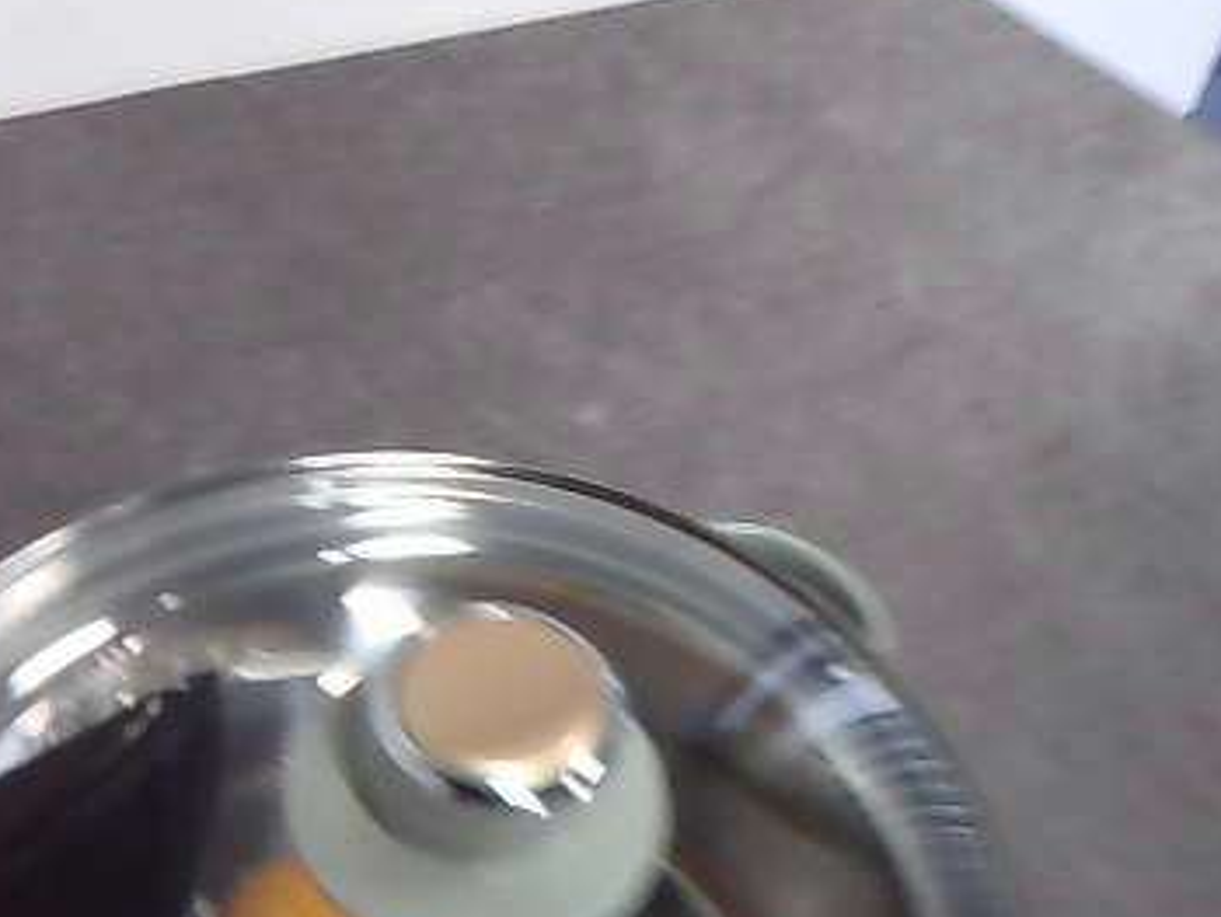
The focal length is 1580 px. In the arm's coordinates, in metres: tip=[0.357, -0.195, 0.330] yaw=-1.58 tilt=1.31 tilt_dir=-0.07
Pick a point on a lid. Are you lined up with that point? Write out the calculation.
Lid: at (577, 747)
Spot straight below the gripper: below the image
Gap right in the image ≈ -0.008 m
Gap up in the image ≈ 0.103 m
Image right, in the arm's axes = (cos(yaw), sin(yaw)) = (cos(-1.58), sin(-1.58)) = (-0.009, -1.000)
Image up, in the arm's axes = (-sin(yaw), cos(yaw)) = (1.000, -0.009)
Move = gap right × image right + gap up × image up = -0.008 × (-0.009, -1.000) + 0.103 × (1.000, -0.009) = (0.103, 0.007) m
Target = tip + move = (0.357, -0.195) + (0.103, 0.007) = (0.460, -0.188) m
Length of the move = √(0.103² + 0.007²) = 0.103 m
Lined up (within 0.02 m)? 0.103 ≥ 0.02, so no
